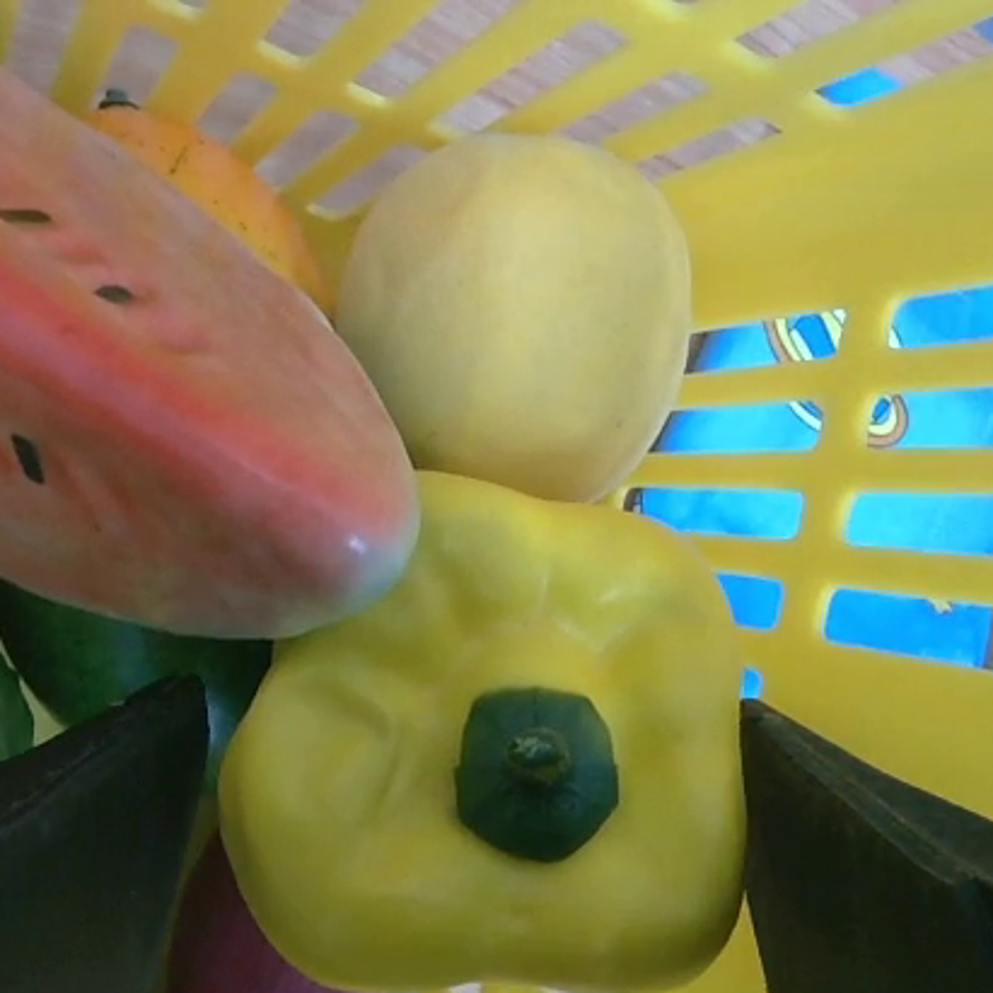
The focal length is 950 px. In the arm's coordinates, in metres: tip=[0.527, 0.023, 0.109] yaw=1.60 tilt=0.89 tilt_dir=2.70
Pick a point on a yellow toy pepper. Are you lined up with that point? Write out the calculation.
Yellow toy pepper: pixel (479, 786)
Where the gripper would land if it went straight down: (459, 705)
Gap right in the picture ≈ -0.017 m (as if seen from straight overhead; perspective puts the point's pixel right of the landing spot)
Gap up in the picture ≈ 0.000 m
Picture right, in the arm's axes = (cos(yaw), sin(yaw)) = (cos(1.60), sin(1.60)) = (-0.029, 1.000)
Picture up, in the arm's axes = (-sin(yaw), cos(yaw)) = (-1.000, -0.029)
Move = gap right · picture right + gap up · picture up = -0.017 · (-0.029, 1.000) + 0.000 · (-1.000, -0.029) = (0.000, -0.017) m
Target = tip + move = (0.527, 0.023) + (0.000, -0.017) = (0.527, 0.006) m
Distance to move = √(0.000² + (-0.017)²) = 0.017 m
Lined up (within 0.02 m)? 0.017 < 0.02, so yes
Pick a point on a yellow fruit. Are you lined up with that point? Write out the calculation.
Yellow fruit: pixel (515, 276)
Where the gripper would land if it went straight down: (459, 705)
Gap right in the picture ≈ 0.003 m
Gap up in the picture ≈ 0.065 m
Picture right, in the arm's axes = (cos(yaw), sin(yaw)) = (cos(1.60), sin(1.60)) = (-0.029, 1.000)
Picture up, in the arm's axes = (-sin(yaw), cos(yaw)) = (-1.000, -0.029)
Move = gap right · picture right + gap up · picture up = 0.003 · (-0.029, 1.000) + 0.065 · (-1.000, -0.029) = (-0.065, 0.001) m
Target = tip + move = (0.527, 0.023) + (-0.065, 0.001) = (0.462, 0.024) m
Distance to move = √((-0.065)² + 0.001²) = 0.065 m
Lined up (within 0.02 m)? 0.065 ≥ 0.02, so no
